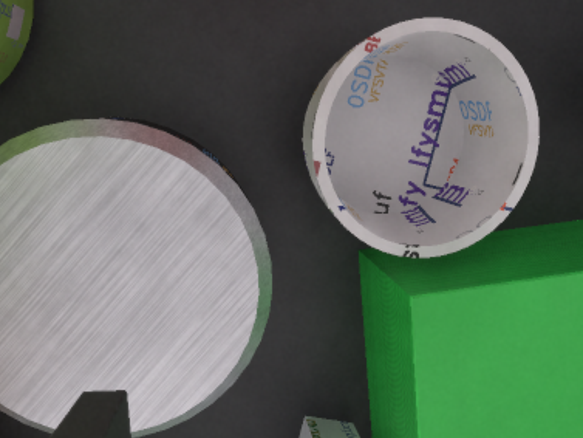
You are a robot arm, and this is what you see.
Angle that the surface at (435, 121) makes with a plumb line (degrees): 90 degrees
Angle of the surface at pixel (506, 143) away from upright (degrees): 4 degrees
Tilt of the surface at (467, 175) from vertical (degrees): 8 degrees
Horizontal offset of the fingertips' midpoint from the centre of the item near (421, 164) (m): 0.051 metres
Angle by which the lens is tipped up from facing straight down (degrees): 14 degrees
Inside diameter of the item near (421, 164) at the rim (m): 0.053 metres
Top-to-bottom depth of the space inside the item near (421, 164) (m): 0.031 metres
